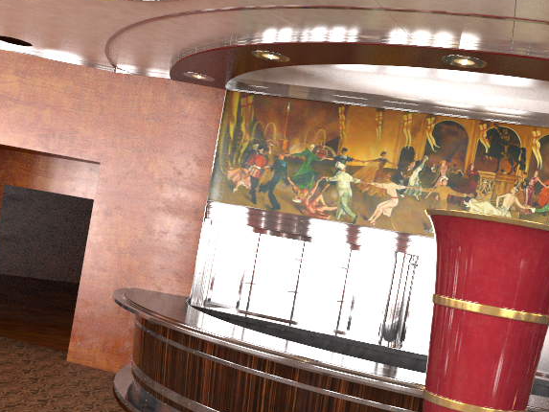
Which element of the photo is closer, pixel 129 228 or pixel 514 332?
pixel 514 332

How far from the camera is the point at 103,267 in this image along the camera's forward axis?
10.2 m

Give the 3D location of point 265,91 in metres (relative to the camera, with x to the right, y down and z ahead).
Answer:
(-0.10, -1.32, 9.99)

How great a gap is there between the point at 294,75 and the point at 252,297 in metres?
2.64

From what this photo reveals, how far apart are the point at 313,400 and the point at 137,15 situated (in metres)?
3.65

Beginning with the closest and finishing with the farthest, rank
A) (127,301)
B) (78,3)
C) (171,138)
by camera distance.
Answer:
(78,3) → (127,301) → (171,138)

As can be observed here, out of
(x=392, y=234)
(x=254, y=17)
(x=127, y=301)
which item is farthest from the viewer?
(x=392, y=234)

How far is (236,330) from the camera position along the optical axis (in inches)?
294

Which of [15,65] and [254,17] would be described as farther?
[15,65]

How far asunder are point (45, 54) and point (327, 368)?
597 cm

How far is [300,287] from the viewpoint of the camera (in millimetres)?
9902

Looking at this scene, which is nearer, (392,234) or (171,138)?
(392,234)

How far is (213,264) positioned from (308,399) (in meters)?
3.95

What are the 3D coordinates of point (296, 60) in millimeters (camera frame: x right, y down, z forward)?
(203, -1323, 7887)

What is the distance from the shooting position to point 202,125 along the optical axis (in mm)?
10155

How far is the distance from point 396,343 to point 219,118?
335 centimetres

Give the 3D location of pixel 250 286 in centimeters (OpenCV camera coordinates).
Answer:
(-29, 96, 1010)

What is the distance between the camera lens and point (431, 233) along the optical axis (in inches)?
364

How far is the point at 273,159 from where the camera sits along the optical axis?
9.95 meters

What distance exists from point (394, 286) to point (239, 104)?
2.83 m

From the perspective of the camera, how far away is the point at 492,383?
6.15 ft

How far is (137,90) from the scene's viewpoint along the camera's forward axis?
33.8 ft

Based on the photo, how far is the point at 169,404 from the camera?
770 centimetres
